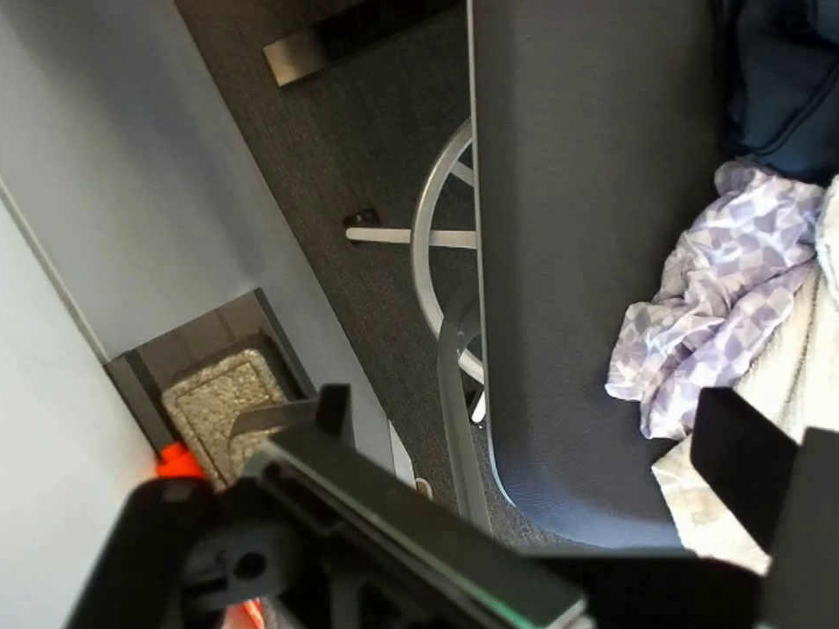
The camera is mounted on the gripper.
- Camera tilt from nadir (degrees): 11
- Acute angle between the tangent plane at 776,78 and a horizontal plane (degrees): 18
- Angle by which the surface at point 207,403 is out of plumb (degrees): 88
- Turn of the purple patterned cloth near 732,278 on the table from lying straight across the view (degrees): 62
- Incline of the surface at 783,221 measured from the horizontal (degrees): 17
